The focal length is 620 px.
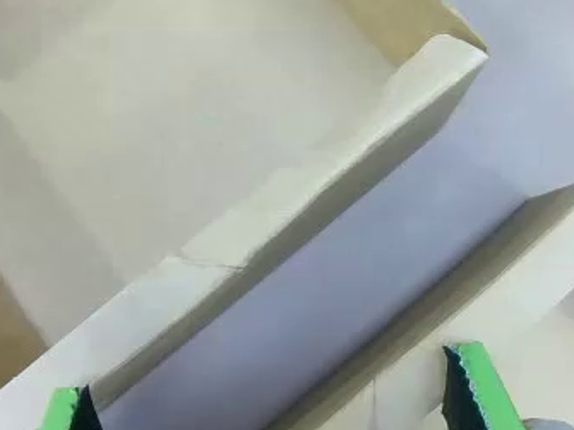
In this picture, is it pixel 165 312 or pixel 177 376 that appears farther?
pixel 177 376

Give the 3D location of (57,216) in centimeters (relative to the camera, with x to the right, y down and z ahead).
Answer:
(-9.8, 0.1, 25.4)

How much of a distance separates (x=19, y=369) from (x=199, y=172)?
0.349 feet

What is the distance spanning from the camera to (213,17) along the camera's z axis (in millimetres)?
252

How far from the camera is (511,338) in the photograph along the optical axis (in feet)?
0.496

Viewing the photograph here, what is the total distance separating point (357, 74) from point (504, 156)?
6.9cm

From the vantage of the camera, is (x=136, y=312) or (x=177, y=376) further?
(x=177, y=376)

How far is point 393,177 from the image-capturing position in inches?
9.64

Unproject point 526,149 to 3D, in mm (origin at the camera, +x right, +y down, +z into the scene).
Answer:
(98, -26, 241)

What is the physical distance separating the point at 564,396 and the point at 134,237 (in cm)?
19.1

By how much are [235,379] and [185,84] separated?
0.123m

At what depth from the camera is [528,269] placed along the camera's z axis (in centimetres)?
15.3

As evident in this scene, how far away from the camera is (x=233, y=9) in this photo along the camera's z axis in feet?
0.826

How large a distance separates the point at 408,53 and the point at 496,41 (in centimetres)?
5.4

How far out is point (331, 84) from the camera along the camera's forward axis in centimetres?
24.7

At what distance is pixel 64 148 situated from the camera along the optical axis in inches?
10.03

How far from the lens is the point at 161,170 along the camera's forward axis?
25.1 cm

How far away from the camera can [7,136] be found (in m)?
0.257

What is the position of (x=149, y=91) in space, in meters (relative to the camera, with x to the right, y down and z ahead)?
(-0.057, -0.052, 0.253)

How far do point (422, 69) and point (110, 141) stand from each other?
14.4cm
